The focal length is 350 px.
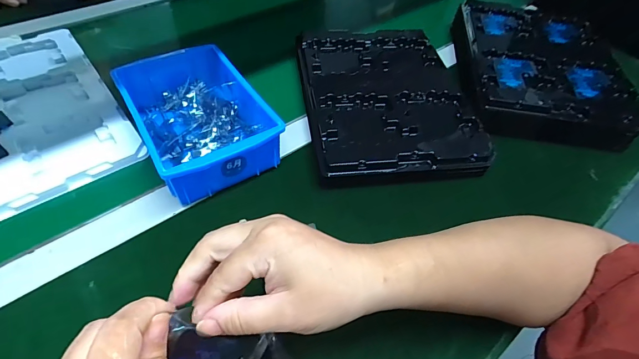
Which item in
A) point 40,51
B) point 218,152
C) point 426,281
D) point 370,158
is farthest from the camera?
point 40,51

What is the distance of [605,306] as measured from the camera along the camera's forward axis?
0.246 m

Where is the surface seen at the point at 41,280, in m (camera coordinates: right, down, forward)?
(-0.254, 0.092, 0.319)

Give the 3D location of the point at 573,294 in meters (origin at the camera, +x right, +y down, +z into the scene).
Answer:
(0.184, 0.083, 0.253)

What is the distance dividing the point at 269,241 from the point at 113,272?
215 mm

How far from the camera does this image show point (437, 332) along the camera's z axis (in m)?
0.311

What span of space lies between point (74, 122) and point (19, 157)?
7.0 centimetres

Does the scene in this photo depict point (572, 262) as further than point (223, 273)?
Yes

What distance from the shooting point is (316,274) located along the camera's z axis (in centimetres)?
19.3

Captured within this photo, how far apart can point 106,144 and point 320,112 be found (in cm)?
26.4

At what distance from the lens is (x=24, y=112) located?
1.462 feet

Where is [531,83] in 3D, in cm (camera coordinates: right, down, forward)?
(29.7, -13.5, 49.0)

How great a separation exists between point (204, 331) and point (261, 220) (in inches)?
2.78

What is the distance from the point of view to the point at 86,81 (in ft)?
1.573

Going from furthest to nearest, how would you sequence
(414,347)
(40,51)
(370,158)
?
(40,51), (370,158), (414,347)

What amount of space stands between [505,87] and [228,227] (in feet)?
1.389

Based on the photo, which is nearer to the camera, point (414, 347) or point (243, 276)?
point (243, 276)

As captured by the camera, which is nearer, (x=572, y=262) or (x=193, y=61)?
(x=572, y=262)

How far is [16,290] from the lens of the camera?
0.311 m

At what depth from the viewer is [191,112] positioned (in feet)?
1.478

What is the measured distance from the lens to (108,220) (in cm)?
36.1

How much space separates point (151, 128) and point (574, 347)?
0.471 meters

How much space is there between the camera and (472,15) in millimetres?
596
